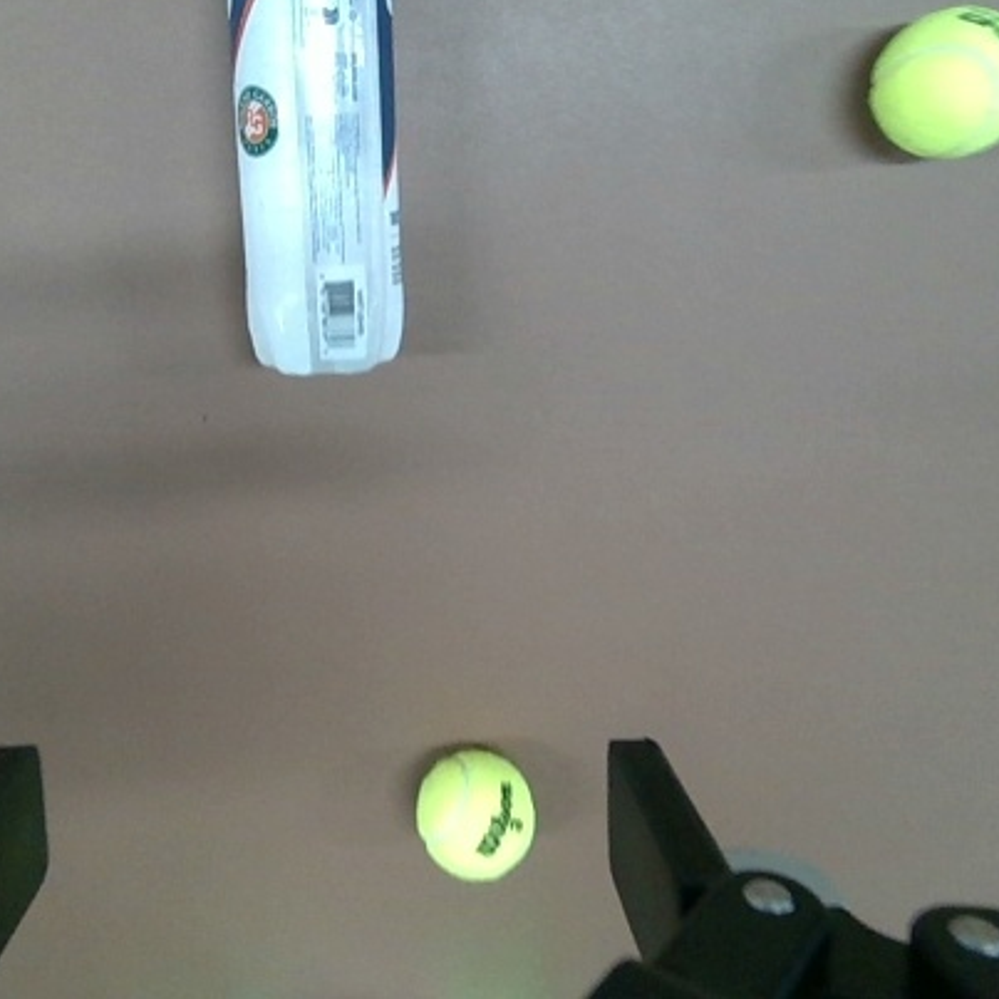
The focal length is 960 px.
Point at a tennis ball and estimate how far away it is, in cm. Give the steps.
Pixel: (477, 816)
Endpoints: (415, 814), (536, 814)
Apparent size = 536 - 415 = 121 px
Actual size ≈ 6.9 cm
Distance = focal length · actual size / apparent size = 960 · 6.9 / 121 = 54.7 cm
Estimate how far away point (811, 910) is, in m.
0.101
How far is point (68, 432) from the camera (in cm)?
52.5
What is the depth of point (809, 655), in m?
0.559
